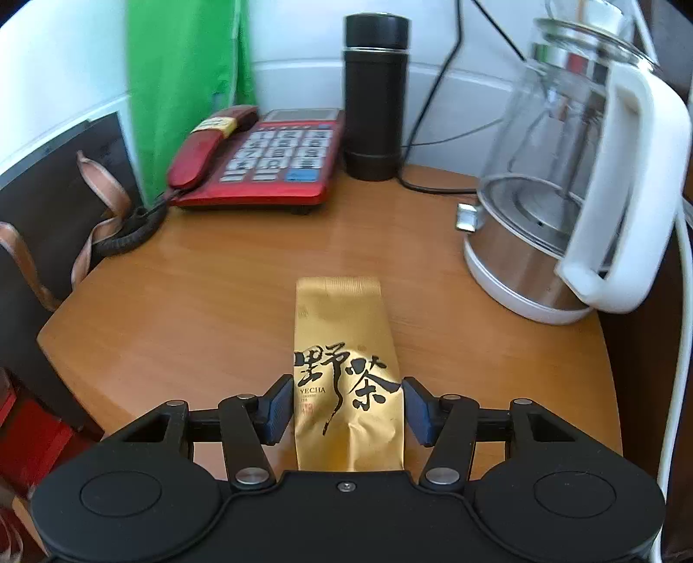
Q1. Locate a red telephone with one point. (Use "None" if it's out of view.)
A1. (x=263, y=160)

